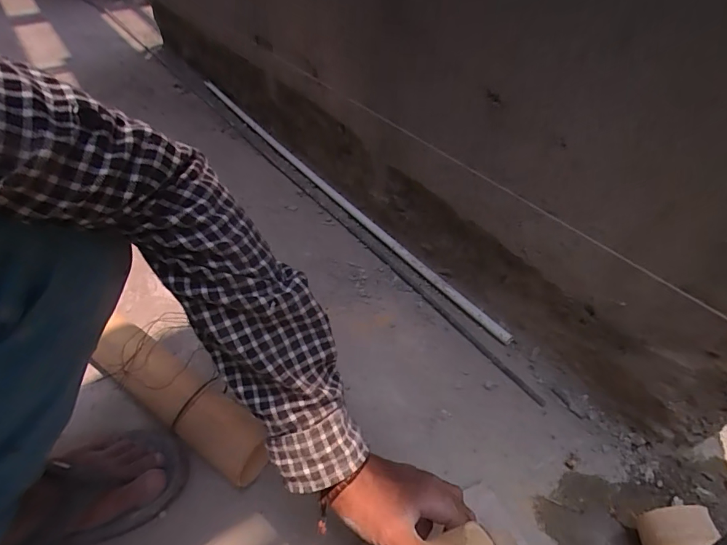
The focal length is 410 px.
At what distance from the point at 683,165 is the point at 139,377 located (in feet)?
2.03

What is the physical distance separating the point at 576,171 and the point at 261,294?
0.35 meters

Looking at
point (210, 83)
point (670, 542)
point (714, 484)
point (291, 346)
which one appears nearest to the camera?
point (291, 346)

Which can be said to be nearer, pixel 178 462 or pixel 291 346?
pixel 291 346

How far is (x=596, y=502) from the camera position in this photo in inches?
18.76

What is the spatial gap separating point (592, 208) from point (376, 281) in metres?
0.38

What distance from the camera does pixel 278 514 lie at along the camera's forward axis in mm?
468

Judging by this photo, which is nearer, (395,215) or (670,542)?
(670,542)

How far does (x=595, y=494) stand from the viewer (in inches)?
19.10

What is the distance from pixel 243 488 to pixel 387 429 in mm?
186

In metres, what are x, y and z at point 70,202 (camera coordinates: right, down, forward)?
(-0.152, -0.037, 0.215)

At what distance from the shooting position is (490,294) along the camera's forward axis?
650mm

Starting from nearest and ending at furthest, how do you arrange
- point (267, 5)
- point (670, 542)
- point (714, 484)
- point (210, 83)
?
1. point (670, 542)
2. point (714, 484)
3. point (267, 5)
4. point (210, 83)

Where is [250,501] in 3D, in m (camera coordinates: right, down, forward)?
(-0.131, 0.265, 0.478)

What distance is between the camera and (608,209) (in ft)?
1.36

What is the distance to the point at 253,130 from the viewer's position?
1.10m

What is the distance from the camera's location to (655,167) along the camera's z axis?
0.38 meters

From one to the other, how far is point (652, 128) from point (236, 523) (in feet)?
1.90

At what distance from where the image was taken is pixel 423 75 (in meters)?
0.56

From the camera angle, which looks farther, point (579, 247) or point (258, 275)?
point (579, 247)

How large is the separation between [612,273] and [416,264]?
0.33 metres

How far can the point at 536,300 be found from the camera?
0.57m

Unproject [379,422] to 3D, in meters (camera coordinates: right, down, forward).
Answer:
(0.021, 0.196, 0.542)
